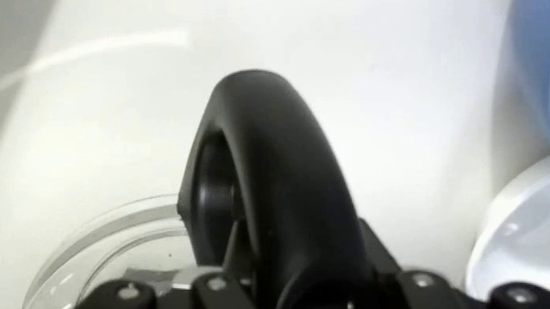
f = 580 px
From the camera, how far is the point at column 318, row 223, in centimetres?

Looks like 13.9 centimetres.

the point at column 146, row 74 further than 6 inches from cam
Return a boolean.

True

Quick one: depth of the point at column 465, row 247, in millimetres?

The point at column 465, row 247 sits about 367 millimetres away.

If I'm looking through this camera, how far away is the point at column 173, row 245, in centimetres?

Approximately 30.6 centimetres.

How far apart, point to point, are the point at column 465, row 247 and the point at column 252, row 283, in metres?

Roughly 0.264 metres in a straight line.

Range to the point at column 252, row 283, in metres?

It's about 0.133 metres away.

